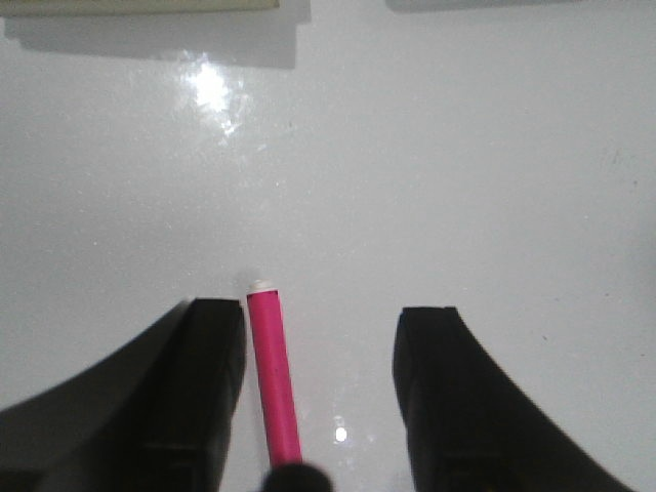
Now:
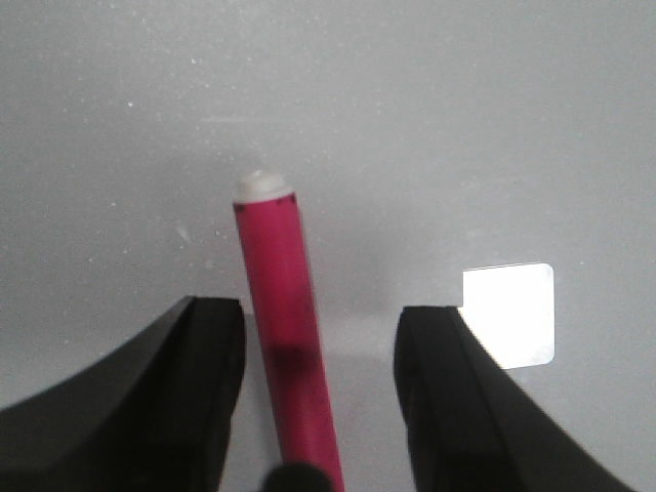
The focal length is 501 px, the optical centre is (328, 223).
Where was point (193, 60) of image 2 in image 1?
[230, 227]
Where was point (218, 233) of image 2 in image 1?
hidden
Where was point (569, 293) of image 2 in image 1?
hidden
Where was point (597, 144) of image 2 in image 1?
[432, 266]
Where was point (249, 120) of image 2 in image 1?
[256, 255]
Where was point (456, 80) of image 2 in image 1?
[358, 235]
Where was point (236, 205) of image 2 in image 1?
[248, 294]
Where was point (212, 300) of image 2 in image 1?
on the gripper
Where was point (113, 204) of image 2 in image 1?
[185, 297]
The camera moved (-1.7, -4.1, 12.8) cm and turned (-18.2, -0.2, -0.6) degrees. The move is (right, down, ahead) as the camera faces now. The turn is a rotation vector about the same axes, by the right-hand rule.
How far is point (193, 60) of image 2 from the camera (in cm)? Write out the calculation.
In image 1: (230, 227)
Lens distortion: small
Without the rotation = (230, 227) rotated by (18.2, 0.2, 0.6) degrees = (228, 62)
Disparity in x = 228 - 193 = 35 px
Pixels from centre = 228 - 328 = -100 px
Depth = (focal length · move right - pixels from centre · move ahead) / disparity = (501 · (-1.7) - (-100) · 12.8) / 35 = (-851.7 - (-1280)) / 35 = 428.3 / 35 = 12.2 cm
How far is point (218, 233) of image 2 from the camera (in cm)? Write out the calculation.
In image 1: hidden, so can't triangulate
Estimated depth ≈ 13.5 cm
